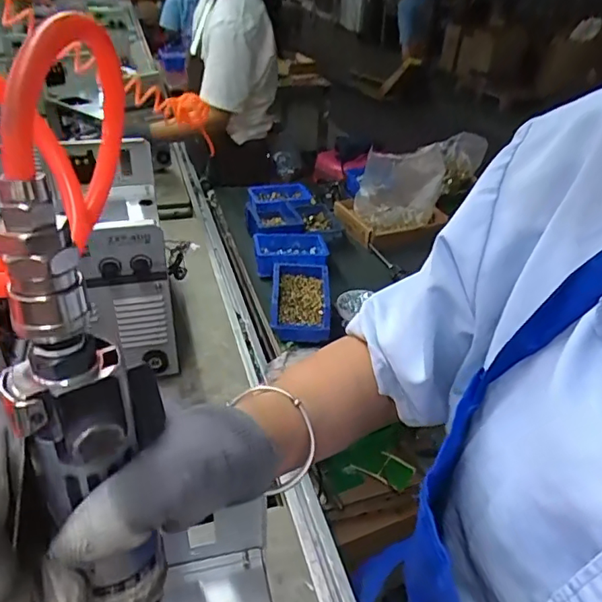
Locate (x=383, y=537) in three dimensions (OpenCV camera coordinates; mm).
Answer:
(184, 527, 1187)

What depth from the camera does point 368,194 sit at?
1.32 metres

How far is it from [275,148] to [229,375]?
6.681 feet

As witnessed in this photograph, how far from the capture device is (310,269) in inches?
39.86

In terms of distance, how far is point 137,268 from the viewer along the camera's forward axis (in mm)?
719

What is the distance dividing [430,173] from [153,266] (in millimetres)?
764

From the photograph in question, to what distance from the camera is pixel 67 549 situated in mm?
183

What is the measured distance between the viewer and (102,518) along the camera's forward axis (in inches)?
7.15

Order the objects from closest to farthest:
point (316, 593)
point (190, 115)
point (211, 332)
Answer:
point (316, 593) → point (211, 332) → point (190, 115)

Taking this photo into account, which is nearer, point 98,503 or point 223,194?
point 98,503

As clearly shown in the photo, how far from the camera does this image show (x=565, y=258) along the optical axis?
24.4 cm

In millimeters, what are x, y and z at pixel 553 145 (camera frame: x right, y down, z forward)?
(123, -76, 260)

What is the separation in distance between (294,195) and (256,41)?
0.40 meters

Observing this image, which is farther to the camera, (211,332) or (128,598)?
(211,332)

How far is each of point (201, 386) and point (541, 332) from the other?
0.69 m

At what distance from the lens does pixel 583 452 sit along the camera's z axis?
21.7 centimetres

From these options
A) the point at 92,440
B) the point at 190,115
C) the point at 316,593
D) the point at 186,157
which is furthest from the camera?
the point at 186,157

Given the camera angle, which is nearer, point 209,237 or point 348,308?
point 348,308

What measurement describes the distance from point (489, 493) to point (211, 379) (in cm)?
65.9

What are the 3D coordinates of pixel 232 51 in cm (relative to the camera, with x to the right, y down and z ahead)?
(-17.4, -63.4, 135.6)

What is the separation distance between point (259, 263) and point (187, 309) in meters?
0.18

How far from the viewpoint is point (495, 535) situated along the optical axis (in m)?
0.28

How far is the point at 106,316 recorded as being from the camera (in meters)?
0.75
